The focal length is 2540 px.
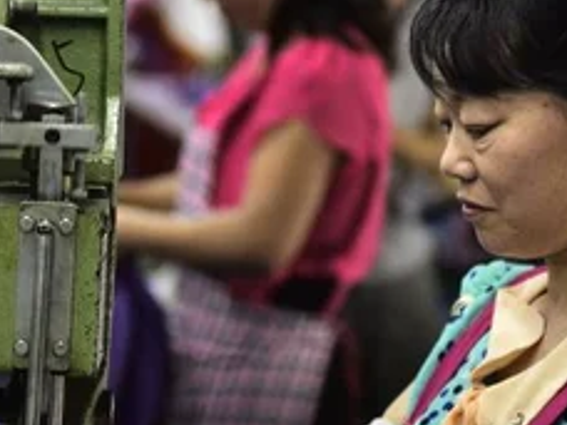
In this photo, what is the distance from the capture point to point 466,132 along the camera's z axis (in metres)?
2.05

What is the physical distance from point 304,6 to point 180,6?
358 cm

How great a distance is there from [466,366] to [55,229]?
20.6 inches

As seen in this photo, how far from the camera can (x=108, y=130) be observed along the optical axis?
205cm

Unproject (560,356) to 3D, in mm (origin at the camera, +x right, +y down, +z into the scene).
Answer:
(225, 117, 2066)

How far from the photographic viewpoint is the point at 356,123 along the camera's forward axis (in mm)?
3776

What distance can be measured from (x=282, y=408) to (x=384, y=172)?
1.46 ft

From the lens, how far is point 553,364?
6.78 ft

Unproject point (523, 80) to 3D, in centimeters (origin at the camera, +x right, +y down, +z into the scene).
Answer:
(19, -10, 202)

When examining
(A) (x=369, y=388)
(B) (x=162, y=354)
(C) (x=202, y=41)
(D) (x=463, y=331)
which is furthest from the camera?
(C) (x=202, y=41)

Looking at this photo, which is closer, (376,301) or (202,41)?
(376,301)

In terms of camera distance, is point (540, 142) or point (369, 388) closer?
point (540, 142)

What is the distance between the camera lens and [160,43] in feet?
23.3

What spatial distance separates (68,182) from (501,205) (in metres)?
0.39

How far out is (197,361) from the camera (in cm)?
371

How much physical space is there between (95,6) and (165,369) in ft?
5.34

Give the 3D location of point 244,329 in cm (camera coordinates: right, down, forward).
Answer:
(-6, 17, 373)

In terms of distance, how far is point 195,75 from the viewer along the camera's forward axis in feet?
22.8

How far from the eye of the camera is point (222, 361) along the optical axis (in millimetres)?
3713

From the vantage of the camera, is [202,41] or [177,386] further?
[202,41]

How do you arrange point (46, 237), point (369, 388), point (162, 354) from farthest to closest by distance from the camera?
1. point (369, 388)
2. point (162, 354)
3. point (46, 237)

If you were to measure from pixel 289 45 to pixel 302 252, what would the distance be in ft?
1.01

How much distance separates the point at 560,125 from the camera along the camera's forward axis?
6.66 ft
